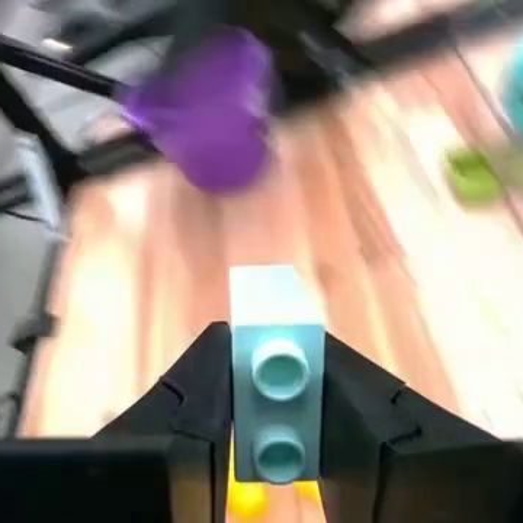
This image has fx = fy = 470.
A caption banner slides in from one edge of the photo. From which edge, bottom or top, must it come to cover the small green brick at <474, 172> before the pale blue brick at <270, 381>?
top
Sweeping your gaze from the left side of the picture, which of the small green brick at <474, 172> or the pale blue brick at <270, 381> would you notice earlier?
the pale blue brick
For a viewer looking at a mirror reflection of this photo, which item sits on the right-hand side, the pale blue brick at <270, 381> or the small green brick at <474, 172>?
the pale blue brick
